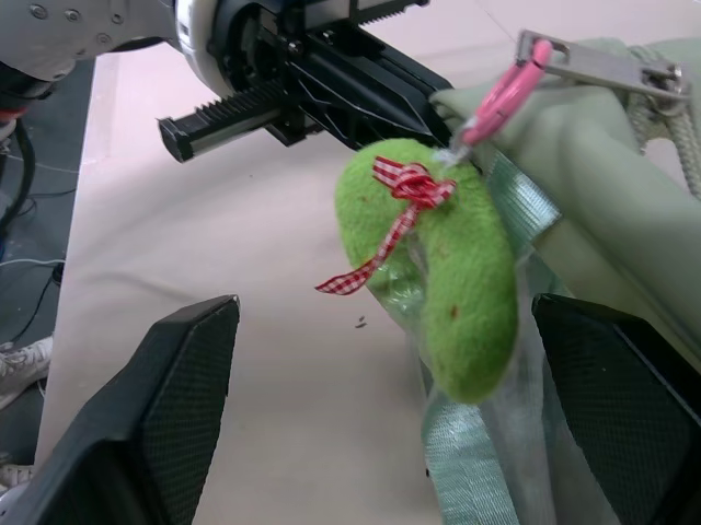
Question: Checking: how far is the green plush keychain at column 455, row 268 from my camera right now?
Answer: 88 millimetres.

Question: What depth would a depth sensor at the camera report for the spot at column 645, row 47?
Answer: 107 millimetres.

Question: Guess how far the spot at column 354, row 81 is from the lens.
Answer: 125 millimetres.

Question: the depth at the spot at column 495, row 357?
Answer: 84 millimetres.

